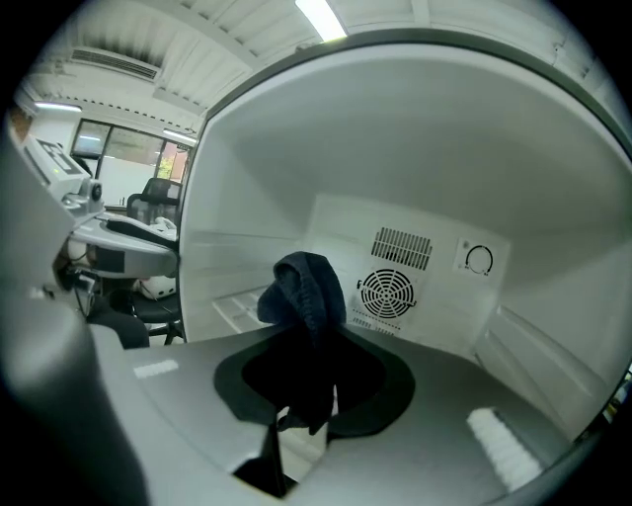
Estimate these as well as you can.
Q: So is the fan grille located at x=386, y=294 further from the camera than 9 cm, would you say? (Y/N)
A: Y
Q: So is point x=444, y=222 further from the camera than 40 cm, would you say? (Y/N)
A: N
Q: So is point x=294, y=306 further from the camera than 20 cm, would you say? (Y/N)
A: N
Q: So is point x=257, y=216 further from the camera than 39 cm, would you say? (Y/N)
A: N
